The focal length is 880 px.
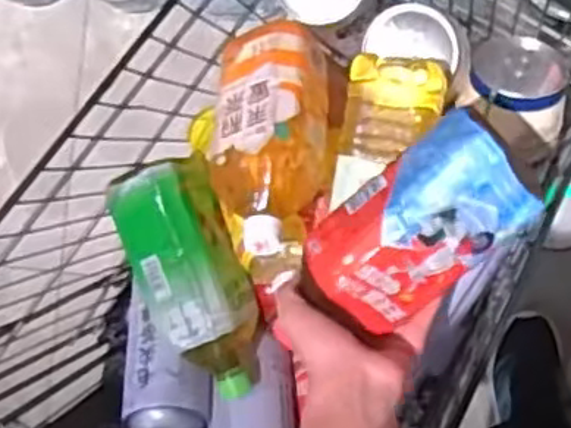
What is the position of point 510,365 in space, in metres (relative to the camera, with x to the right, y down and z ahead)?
(0.345, 0.233, 1.323)

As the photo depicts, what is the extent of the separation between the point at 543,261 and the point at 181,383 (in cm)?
76.8

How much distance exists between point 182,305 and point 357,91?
244 millimetres

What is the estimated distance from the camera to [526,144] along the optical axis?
804 mm

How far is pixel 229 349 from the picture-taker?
2.649ft

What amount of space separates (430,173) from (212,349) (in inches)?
11.66

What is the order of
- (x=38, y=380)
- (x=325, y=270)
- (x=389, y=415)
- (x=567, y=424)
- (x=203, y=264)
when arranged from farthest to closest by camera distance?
(x=567, y=424) → (x=38, y=380) → (x=203, y=264) → (x=325, y=270) → (x=389, y=415)

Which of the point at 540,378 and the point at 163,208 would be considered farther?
the point at 540,378

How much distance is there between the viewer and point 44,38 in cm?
161.4

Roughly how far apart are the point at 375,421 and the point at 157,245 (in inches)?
11.95

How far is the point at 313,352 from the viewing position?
2.017 ft

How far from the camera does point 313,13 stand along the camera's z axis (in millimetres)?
800

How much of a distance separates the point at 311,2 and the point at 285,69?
0.239ft

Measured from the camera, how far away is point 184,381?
0.84m

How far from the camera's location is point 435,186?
0.61 m

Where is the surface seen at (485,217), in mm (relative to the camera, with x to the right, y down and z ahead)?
(141, 3, 614)

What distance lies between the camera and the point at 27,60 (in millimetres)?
1635

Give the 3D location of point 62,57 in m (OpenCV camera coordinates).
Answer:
(-0.396, -0.278, 1.611)

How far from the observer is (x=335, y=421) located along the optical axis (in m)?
0.57

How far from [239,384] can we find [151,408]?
0.09m

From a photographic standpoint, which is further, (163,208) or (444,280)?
(163,208)

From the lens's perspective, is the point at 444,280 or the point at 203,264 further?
the point at 203,264

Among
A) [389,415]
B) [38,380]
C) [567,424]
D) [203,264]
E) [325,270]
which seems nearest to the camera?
[389,415]
